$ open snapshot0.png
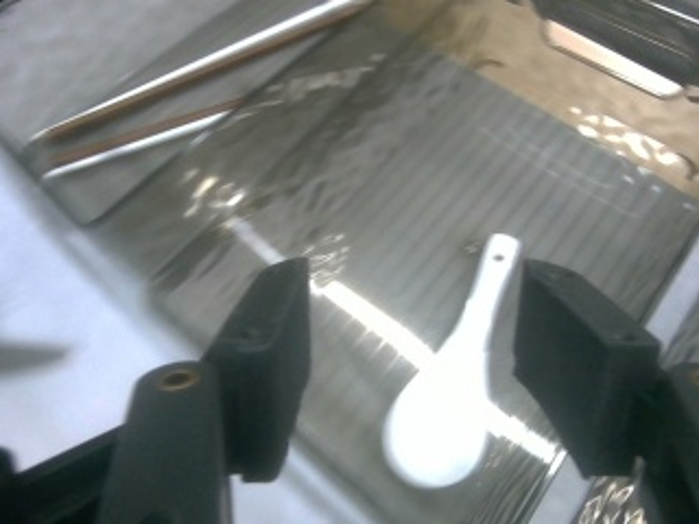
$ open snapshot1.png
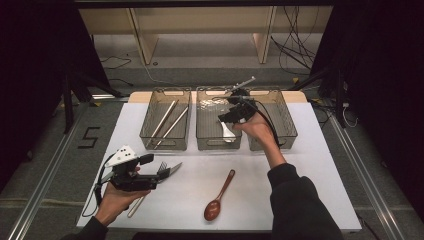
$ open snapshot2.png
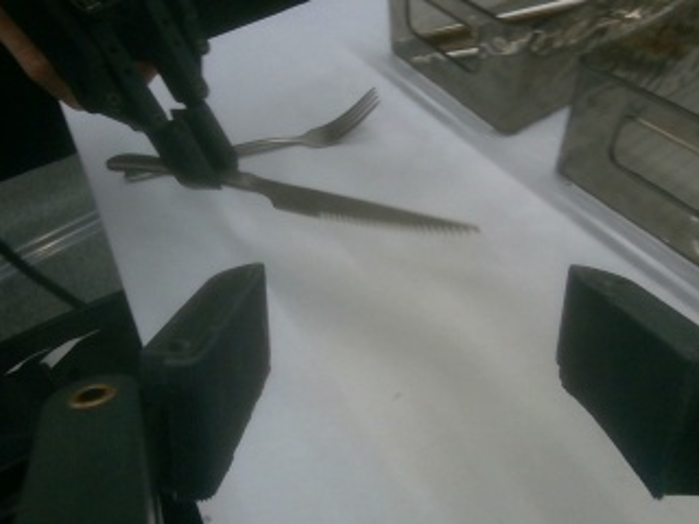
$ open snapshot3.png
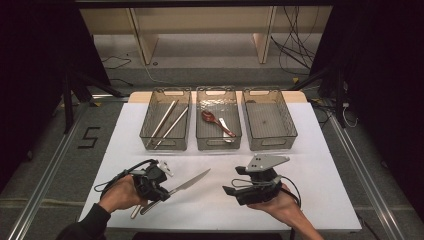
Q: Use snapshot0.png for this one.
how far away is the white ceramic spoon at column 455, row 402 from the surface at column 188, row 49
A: Around 29.9cm.
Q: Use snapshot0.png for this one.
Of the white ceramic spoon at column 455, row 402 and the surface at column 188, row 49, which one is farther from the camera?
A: The surface at column 188, row 49.
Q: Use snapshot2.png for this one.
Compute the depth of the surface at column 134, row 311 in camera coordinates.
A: Around 27.7cm.
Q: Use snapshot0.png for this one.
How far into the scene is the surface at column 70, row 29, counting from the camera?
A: Around 29.0cm.
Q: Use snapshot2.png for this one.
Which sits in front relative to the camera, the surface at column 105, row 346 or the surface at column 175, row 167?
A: The surface at column 175, row 167.
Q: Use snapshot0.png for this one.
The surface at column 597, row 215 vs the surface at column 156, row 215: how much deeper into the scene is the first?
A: Around 3.8cm.
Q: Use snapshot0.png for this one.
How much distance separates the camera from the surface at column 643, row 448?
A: Around 6.7cm.
